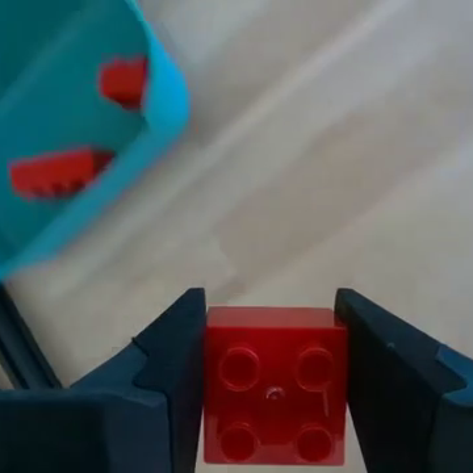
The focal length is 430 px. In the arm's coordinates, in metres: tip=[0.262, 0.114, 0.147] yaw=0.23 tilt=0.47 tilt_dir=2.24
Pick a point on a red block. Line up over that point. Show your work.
Red block: at (273, 386)
Spot straight below the gripper: (270, 314)
Error right in the image ≈ 0.003 m
Error up in the image ≈ -0.013 m
Image right, in the arm's axes = (cos(yaw), sin(yaw)) = (cos(0.23), sin(0.23)) = (0.974, 0.228)
Image up, in the arm's axes = (-sin(yaw), cos(yaw)) = (-0.228, 0.974)
Move = error right · image right + error up · image up = 0.003 · (0.974, 0.228) + (-0.013) · (-0.228, 0.974) = (0.006, -0.012) m
Target = tip + move = (0.262, 0.114) + (0.006, -0.012) = (0.268, 0.102) m
Distance to move = √(0.006² + (-0.012)²) = 0.013 m
Lined up before moving (within 0.02 m)? 0.013 < 0.02, so yes
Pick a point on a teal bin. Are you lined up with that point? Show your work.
Teal bin: at (5, 146)
Spot straight below the gripper: (270, 314)
Error right in the image ≈ -0.225 m
Error up in the image ≈ 0.108 m
Image right, in the arm's axes = (cos(yaw), sin(yaw)) = (cos(0.23), sin(0.23)) = (0.974, 0.228)
Image up, in the arm's axes = (-sin(yaw), cos(yaw)) = (-0.228, 0.974)
Move = error right · image right + error up · image up = -0.225 · (0.974, 0.228) + 0.108 · (-0.228, 0.974) = (-0.244, 0.054) m
Target = tip + move = (0.262, 0.114) + (-0.244, 0.054) = (0.018, 0.168) m
Distance to move = √((-0.244)² + 0.054²) = 0.250 m
Lined up (within 0.02 m)? 0.250 ≥ 0.02, so no
